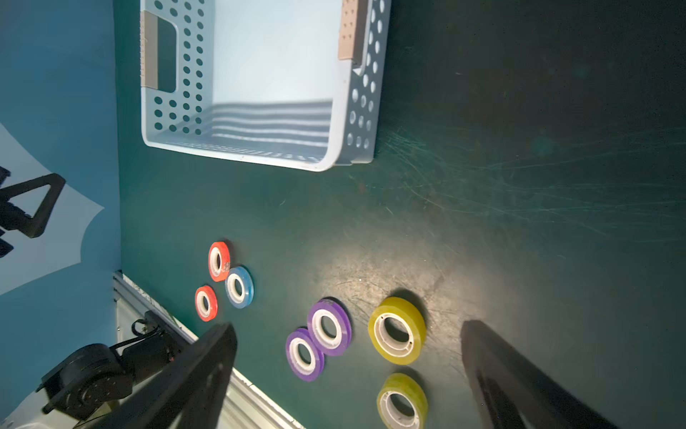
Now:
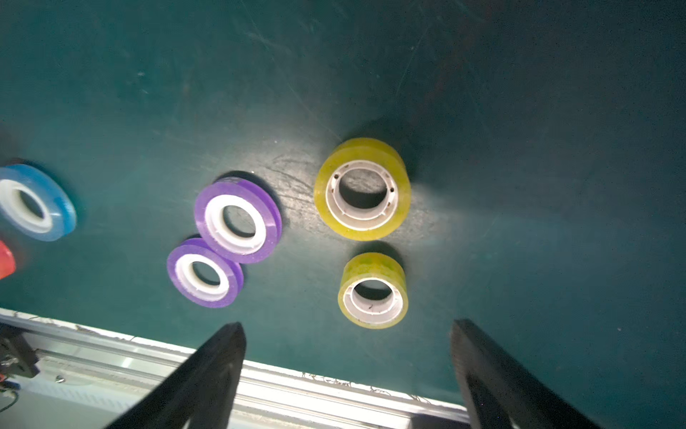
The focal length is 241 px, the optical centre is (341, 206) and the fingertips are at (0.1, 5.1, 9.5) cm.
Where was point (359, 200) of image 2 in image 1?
[396, 334]
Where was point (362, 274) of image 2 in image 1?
[393, 387]
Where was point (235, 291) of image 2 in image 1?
[318, 372]
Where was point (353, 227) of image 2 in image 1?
[388, 352]
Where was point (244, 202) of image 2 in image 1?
[333, 316]
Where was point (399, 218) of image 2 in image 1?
[416, 354]
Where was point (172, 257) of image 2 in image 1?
[289, 337]
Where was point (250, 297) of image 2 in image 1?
[326, 380]
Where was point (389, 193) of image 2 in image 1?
[410, 336]
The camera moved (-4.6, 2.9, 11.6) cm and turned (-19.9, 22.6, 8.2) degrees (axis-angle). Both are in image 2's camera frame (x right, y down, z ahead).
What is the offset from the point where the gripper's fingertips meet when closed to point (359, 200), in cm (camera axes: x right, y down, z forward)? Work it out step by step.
Match in image 1: (396, 334)
Lens distortion: small
Corrected for the turn = (396, 334) rotated by (19.9, -22.6, -8.2) degrees = (308, 237)
Disparity in x = 308 - 359 = -51 px
Pixels from centre = 308 - 341 = -33 px
Depth = (focal length × move right - pixels from centre × move ahead) / disparity = (241 × (-4.6) - (-33) × 11.6) / (-51) = (-1108.6 - (-382.8)) / (-51) = -725.8 / (-51) = 14.2 cm
Right of the camera = (x - centre x) × depth / focal length = (359 - 341) × 14.2 / 241 = 1.1 cm
Down from the camera = (y - centre y) × depth / focal length = (200 - 206) × 14.2 / 241 = -0.4 cm
Offset = (right, down, depth) - fingertips = (1.1, -0.4, 14.2) - (0.1, 5.1, 9.5) = (1.0, -5.5, 4.7) cm
Between the fingers? no
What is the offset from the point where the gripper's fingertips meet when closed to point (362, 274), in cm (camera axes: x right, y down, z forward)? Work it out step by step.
Match in image 1: (393, 387)
Lens distortion: small
Corrected for the turn = (393, 387) rotated by (19.9, -22.6, -8.2) degrees = (311, 276)
Disparity in x = 311 - 362 = -51 px
Pixels from centre = 311 - 341 = -30 px
Depth = (focal length × move right - pixels from centre × move ahead) / disparity = (241 × (-4.6) - (-30) × 11.6) / (-51) = (-1108.6 - (-348)) / (-51) = -760.6 / (-51) = 14.9 cm
Right of the camera ≈ 1.3 cm
Down from the camera ≈ 3.9 cm
Offset = (right, down, depth) - fingertips = (1.3, 3.9, 14.9) - (0.1, 5.1, 9.5) = (1.2, -1.2, 5.4) cm
Between the fingers? no
